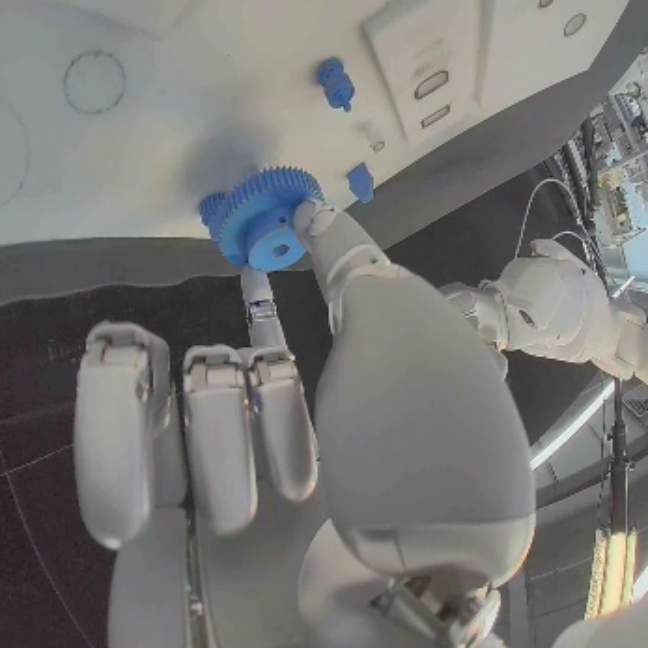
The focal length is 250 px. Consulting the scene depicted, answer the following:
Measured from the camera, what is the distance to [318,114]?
126 millimetres

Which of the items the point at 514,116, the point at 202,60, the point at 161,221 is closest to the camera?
the point at 202,60

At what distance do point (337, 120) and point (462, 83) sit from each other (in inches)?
3.56

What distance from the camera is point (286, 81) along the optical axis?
0.317 feet

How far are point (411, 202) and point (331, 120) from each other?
0.273 meters

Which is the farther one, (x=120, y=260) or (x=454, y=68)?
(x=120, y=260)

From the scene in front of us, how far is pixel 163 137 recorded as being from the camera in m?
0.089

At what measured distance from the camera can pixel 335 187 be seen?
224 millimetres

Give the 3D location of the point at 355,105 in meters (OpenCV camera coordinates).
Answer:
(0.019, -0.106, 0.130)

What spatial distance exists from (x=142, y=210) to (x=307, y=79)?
112mm

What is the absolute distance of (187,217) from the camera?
15.6cm

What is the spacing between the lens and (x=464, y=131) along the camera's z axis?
0.660ft

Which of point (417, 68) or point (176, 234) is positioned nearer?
point (417, 68)

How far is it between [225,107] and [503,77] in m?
0.194

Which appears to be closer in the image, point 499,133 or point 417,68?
point 417,68

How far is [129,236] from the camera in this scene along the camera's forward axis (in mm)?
137

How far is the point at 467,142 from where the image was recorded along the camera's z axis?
0.228m

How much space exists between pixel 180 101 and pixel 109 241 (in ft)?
0.328

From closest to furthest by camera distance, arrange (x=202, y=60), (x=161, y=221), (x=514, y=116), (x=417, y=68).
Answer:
(x=202, y=60) < (x=417, y=68) < (x=161, y=221) < (x=514, y=116)

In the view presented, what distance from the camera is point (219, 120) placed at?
9.9 centimetres

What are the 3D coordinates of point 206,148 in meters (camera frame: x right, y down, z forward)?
(-0.062, -0.073, 0.111)

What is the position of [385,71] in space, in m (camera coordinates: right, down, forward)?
(0.032, -0.105, 0.103)

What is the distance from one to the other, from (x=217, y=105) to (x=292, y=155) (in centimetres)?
6.8
